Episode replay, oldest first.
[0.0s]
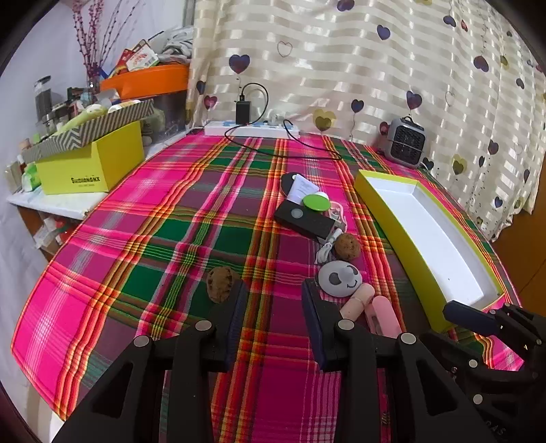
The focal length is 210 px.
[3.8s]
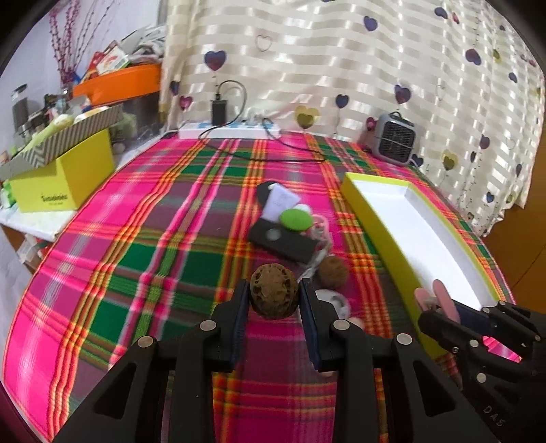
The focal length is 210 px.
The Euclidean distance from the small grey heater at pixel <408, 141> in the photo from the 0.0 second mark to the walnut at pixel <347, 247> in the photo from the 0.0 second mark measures 18.5 inches.
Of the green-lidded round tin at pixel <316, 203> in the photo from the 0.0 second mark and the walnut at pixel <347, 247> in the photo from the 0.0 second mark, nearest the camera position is the walnut.
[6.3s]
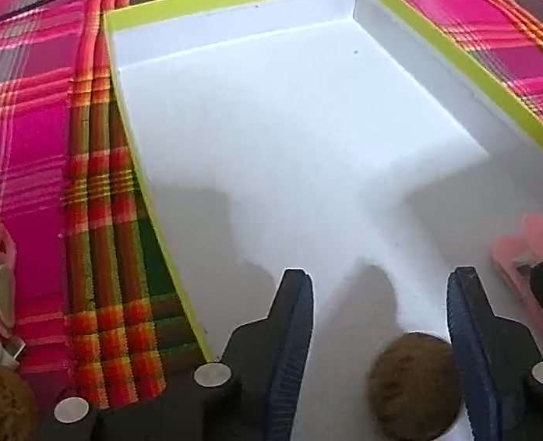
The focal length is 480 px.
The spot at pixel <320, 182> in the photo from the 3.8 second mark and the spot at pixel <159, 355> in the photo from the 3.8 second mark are 12.8 inches apart.
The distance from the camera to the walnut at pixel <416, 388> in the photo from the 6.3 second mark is 4.6 inches.
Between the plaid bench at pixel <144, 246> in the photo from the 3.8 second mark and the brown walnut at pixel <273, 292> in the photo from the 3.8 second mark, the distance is 6.7 inches.
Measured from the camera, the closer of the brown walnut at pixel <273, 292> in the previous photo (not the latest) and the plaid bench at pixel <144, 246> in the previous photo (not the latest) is the brown walnut.
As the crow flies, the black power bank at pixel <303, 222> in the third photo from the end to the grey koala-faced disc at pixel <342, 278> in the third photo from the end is 2.9 inches.
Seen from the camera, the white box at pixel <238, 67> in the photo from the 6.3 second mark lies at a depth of 9.4 inches.
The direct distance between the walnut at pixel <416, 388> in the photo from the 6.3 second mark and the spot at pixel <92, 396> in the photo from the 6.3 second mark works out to 3.9 inches.
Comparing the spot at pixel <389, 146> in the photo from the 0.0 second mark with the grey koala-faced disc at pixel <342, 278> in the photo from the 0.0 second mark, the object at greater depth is the spot at pixel <389, 146> in the photo from the 0.0 second mark.
